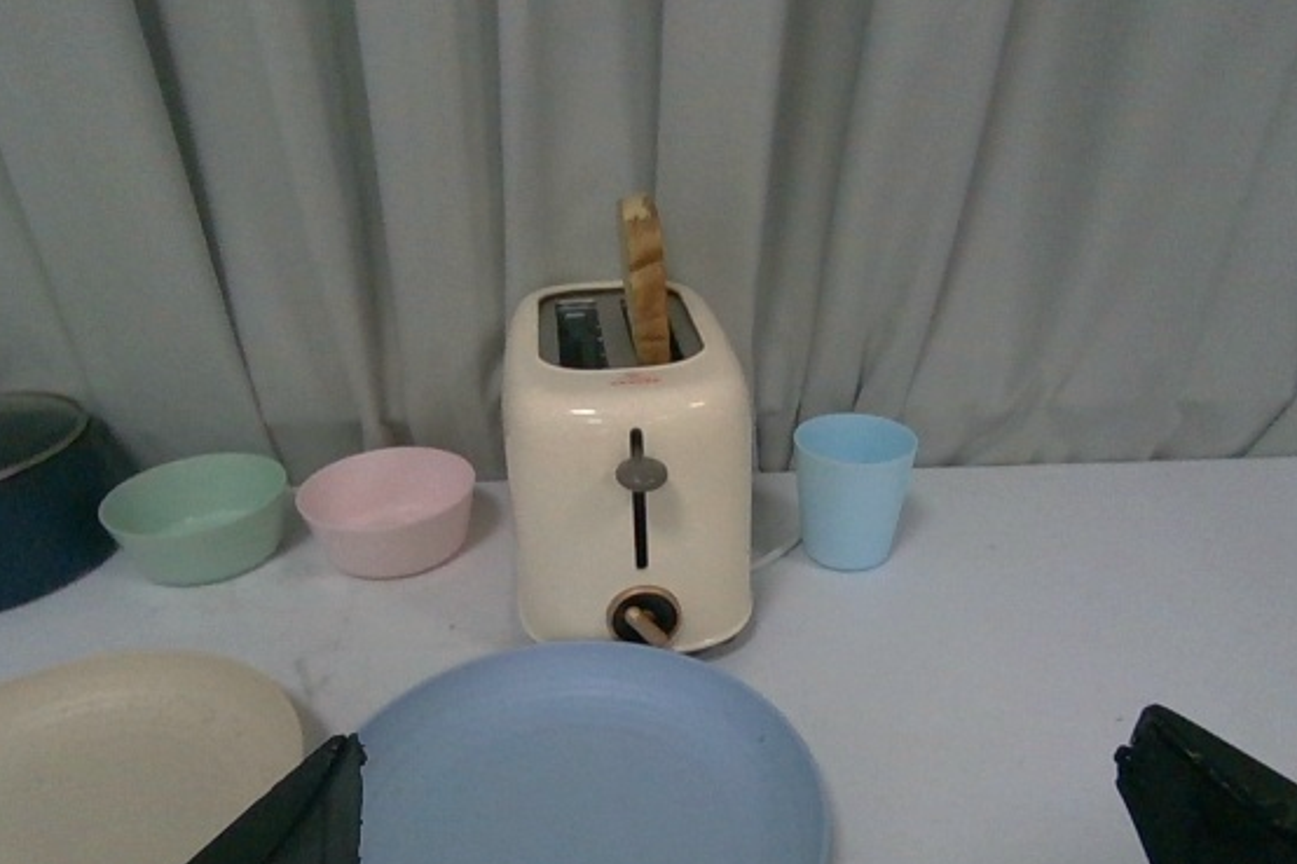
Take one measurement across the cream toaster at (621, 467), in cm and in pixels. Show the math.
Real size: about 12.5 cm
Opposite edges: (509, 467), (750, 467)
Size in the image = 750 - 509 = 241 px
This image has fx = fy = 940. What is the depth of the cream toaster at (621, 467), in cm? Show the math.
Distance = focal length * real size / size in the image = 940 * 12.5 / 241 = 48.8 cm
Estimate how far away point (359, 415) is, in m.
0.689
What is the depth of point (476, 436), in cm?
69.6
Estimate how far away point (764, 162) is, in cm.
57.2
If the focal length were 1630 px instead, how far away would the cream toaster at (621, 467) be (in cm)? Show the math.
Distance = focal length * real size / size in the image = 1630 * 12.5 / 241 = 84.5 cm
